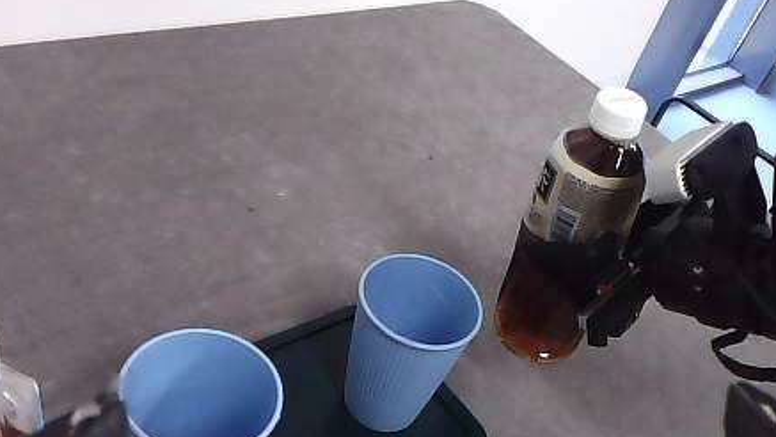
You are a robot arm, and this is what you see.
Query: Report fingertip-to-blue cup at (199, 389) range.
Result: I'd put it at 0.372 m.
Query: How much left-right adjustment before the fingers are lined up with the bottle at (579, 217)?
Result: Should be 0.097 m right.
Query: Tell me the distance from the viewpoint to the bottle at (579, 217).
Result: Roughly 0.525 m.
